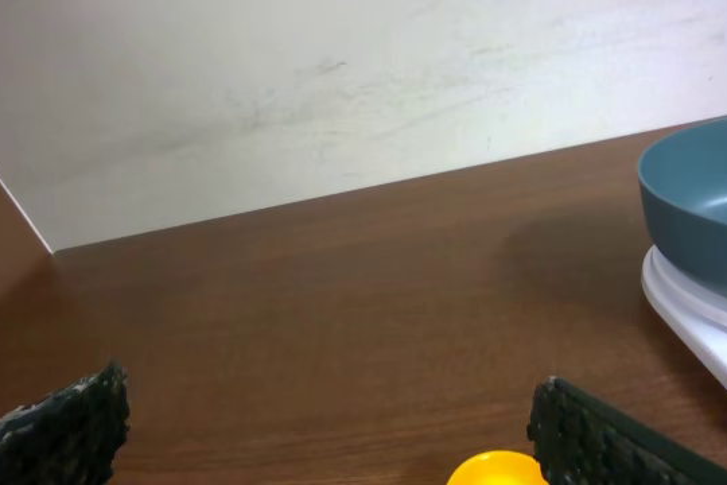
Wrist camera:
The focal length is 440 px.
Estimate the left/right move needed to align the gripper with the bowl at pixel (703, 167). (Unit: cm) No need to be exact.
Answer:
27 centimeters right
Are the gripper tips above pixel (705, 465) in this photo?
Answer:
yes
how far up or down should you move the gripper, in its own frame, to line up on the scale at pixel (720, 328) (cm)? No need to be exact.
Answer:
9 centimeters down
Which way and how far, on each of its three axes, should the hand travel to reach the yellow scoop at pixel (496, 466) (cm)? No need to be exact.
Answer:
8 centimeters right, 12 centimeters down and 7 centimeters forward
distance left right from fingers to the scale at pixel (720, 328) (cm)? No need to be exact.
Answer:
23 centimeters right
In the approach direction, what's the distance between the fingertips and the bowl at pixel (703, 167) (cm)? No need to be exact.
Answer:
24 centimeters
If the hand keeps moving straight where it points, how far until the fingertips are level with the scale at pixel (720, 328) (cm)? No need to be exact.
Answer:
14 centimeters
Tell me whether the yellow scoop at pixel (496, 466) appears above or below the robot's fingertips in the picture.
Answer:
below
